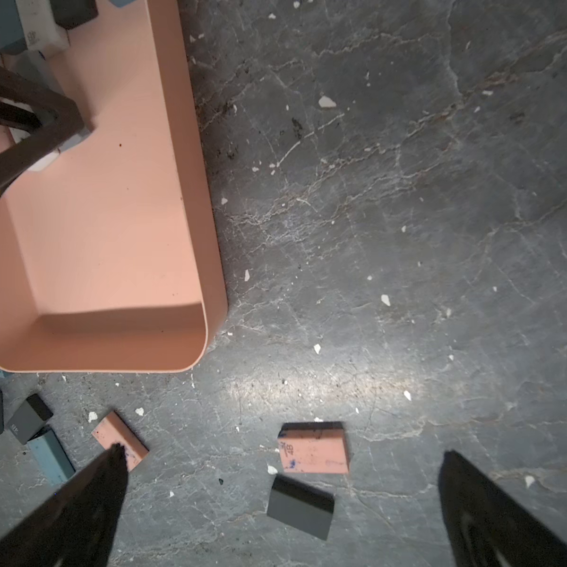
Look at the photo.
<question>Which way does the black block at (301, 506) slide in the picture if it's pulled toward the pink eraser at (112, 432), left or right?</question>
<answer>Left</answer>
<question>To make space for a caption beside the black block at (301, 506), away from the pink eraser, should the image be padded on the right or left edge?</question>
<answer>Right</answer>
